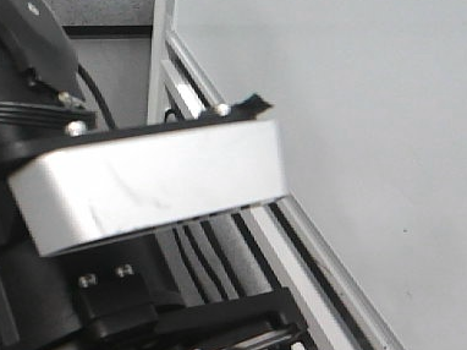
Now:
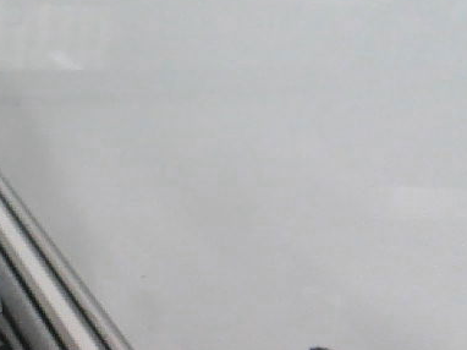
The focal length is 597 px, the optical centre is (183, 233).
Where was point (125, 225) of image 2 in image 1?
[385, 165]
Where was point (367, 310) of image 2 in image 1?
out of view
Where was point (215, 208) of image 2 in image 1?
out of view
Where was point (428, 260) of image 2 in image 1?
out of view
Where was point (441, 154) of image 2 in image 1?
out of view
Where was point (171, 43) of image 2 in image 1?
out of view
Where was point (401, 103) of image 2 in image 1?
out of view
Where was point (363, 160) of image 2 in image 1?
out of view
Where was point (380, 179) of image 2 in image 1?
out of view
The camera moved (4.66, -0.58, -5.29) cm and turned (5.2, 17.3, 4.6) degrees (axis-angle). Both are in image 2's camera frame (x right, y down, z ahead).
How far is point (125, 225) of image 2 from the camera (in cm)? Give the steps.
In image 1: (385, 165)
Lens distortion: small
With the camera's turn undone = (385, 165) rotated by (-5.2, -17.3, -4.6) degrees = (193, 214)
Shift in x = 193 − 125 = 68 px
Pixels from centre = 193 − 183 = 10 px
Depth = (focal length × move right − pixels from centre × move ahead) / shift = (597 × 4.66 − 10 × (-5.29)) / 68 = (2782.02 − (-52.9)) / 68 = 2834.92 / 68 = 41.7 cm
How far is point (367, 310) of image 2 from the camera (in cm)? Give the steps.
In image 1: out of view, so can't triangulate
Estimated depth ≈ 25.8 cm
